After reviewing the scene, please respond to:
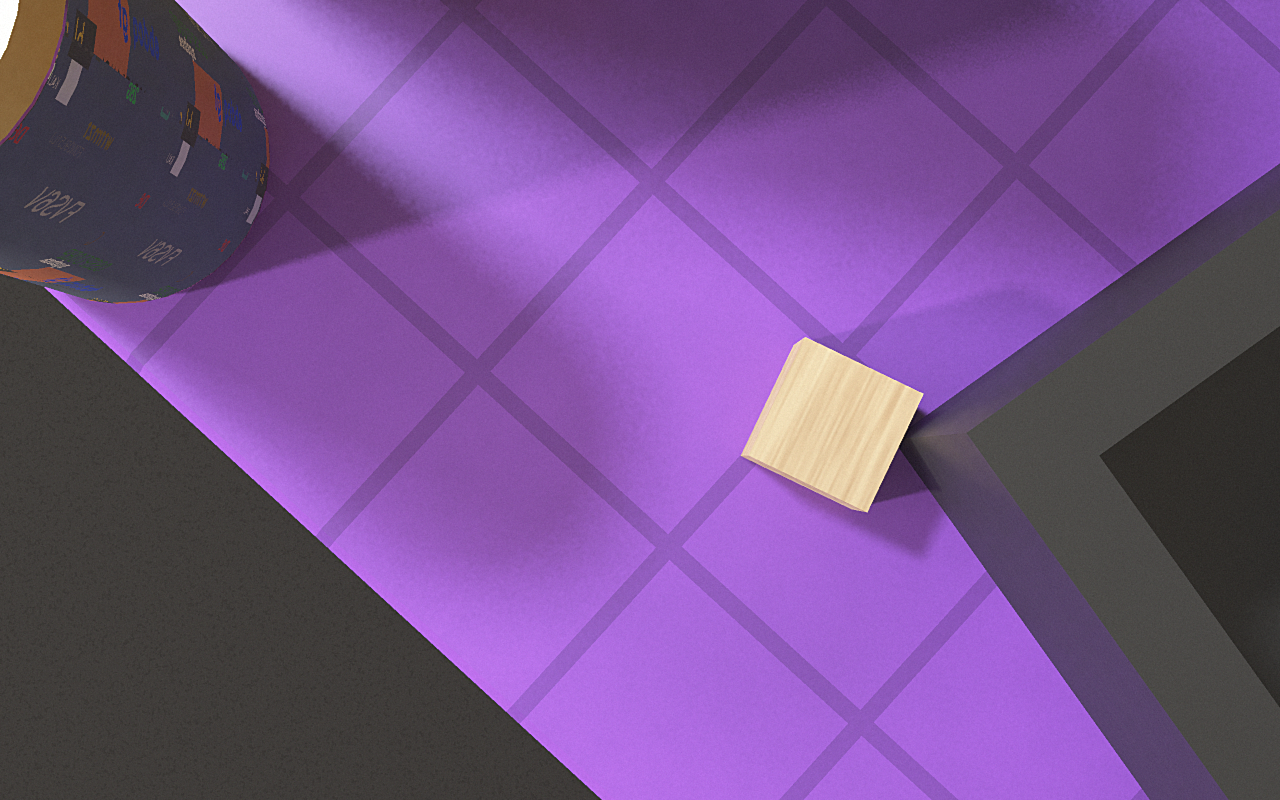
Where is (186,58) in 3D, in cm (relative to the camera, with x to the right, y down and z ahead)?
(-6.7, -5.0, 28.0)

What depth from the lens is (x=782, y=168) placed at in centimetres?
35.0

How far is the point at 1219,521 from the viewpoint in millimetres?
346

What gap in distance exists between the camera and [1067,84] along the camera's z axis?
351 millimetres

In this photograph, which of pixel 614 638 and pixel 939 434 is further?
pixel 614 638

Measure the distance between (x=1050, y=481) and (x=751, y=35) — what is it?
0.117 meters

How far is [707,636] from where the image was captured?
1.139ft

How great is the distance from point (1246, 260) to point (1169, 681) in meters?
0.062

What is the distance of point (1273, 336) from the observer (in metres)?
0.347

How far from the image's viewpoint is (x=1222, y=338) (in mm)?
274

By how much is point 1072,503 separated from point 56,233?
0.148m

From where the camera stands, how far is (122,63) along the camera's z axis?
245 mm

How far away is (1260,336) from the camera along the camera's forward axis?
0.274 meters

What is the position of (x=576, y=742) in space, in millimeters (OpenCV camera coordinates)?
(-12, 62, 346)

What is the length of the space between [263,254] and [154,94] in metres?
0.089

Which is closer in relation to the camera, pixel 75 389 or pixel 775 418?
pixel 775 418

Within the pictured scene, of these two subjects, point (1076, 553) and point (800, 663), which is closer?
point (1076, 553)
